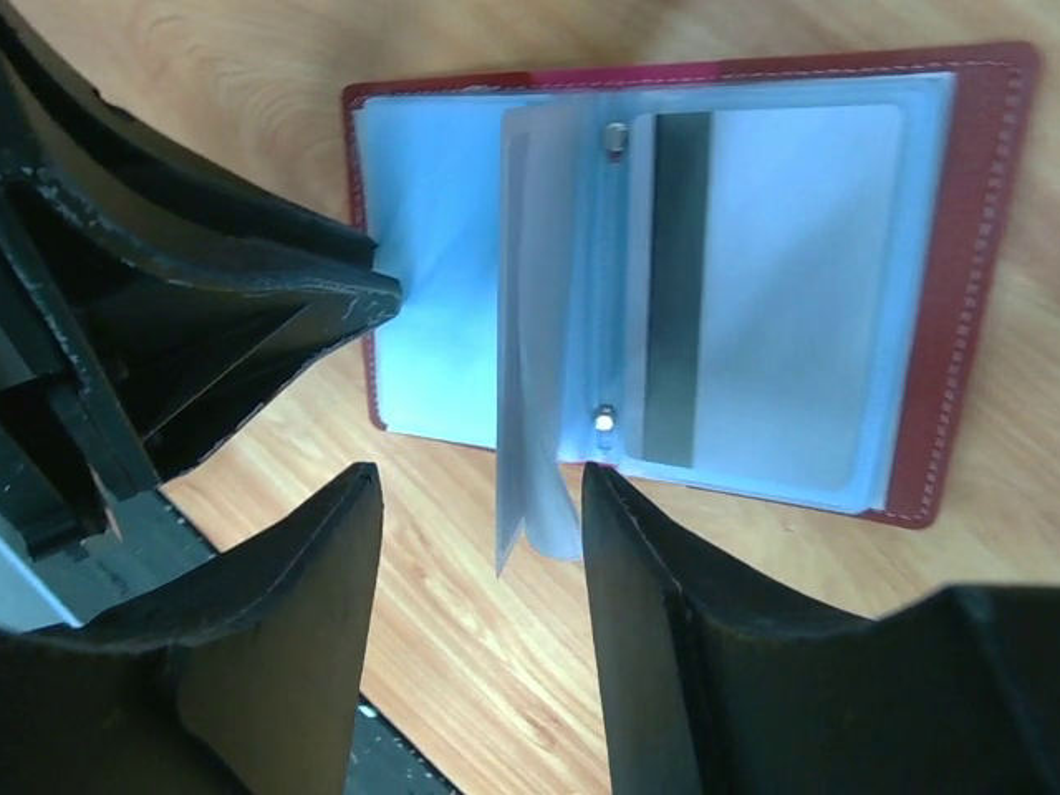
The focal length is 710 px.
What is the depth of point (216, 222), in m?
0.16
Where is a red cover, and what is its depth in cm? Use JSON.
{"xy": [996, 70], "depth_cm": 13.4}
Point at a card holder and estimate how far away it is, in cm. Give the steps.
Position in the image: (689, 239)
Opposite edges: (690, 65), (718, 489)
Apparent size = sqrt((718 - 690)**2 + (489 - 65)**2) = 425 px
Physical size ~ 10.1 cm
Depth = focal length * physical size / apparent size = 710 * 10.1 / 425 = 16.9 cm
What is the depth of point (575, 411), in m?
0.19
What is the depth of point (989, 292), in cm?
14.7
